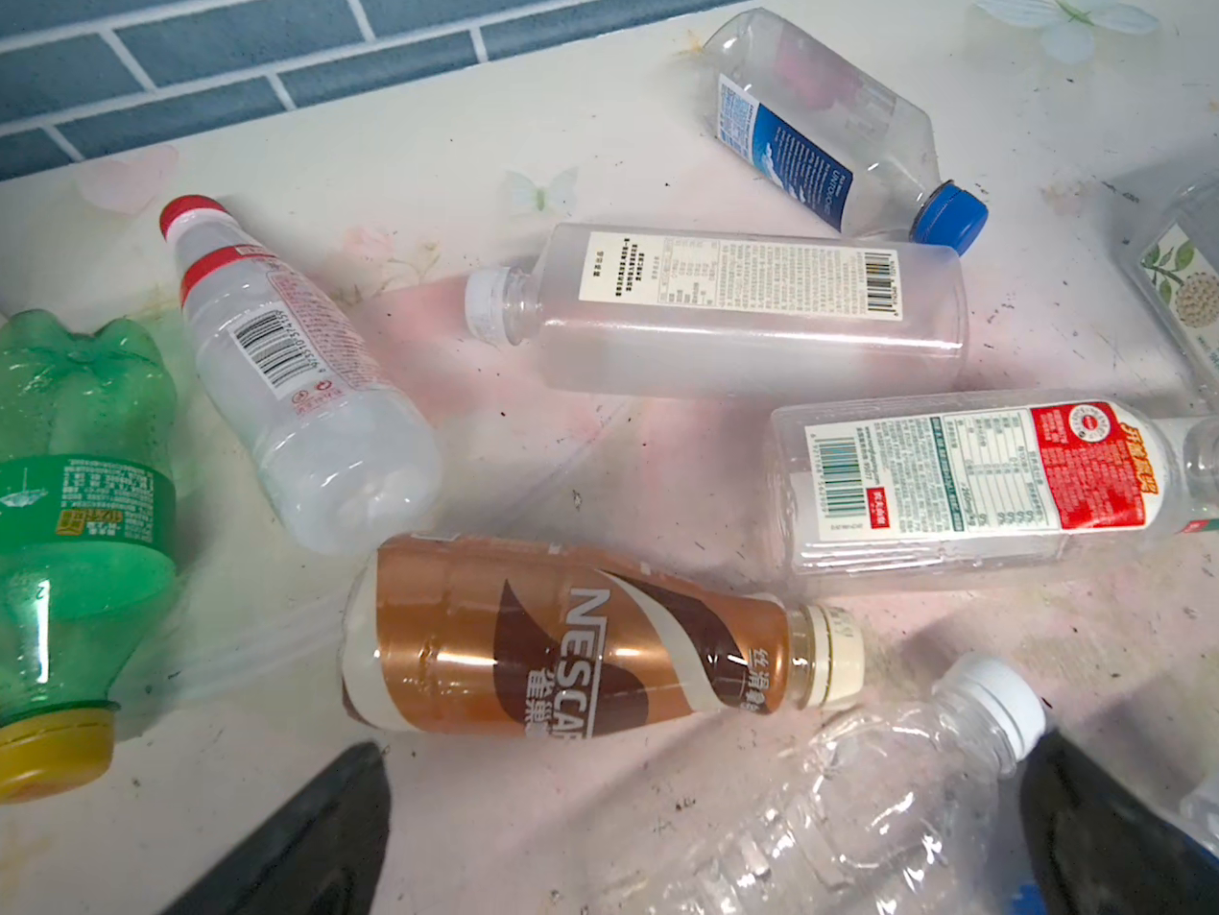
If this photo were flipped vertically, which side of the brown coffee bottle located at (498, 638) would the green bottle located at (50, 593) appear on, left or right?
left
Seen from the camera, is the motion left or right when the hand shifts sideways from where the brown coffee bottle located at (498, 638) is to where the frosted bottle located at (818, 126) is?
right
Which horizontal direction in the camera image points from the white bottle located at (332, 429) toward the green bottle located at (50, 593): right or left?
left
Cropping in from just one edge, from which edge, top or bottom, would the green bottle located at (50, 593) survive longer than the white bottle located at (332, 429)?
top
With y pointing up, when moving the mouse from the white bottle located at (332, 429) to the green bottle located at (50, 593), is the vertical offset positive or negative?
negative
